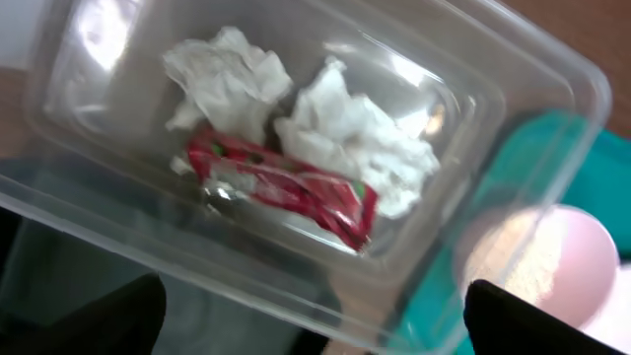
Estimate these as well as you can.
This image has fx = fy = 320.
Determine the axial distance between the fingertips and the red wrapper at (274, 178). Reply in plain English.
The axial distance from the jaws to the red wrapper at (274, 178) is 5.0 in.
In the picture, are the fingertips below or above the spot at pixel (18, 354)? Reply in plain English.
The fingertips appear above the spot at pixel (18, 354) in the picture.
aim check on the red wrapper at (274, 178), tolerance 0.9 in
No
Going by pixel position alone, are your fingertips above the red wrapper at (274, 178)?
No.
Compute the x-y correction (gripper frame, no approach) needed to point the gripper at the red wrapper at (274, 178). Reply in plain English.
To line the gripper up with the red wrapper at (274, 178) in its own frame, it should move 1.1 in to the left and 1.0 in down.
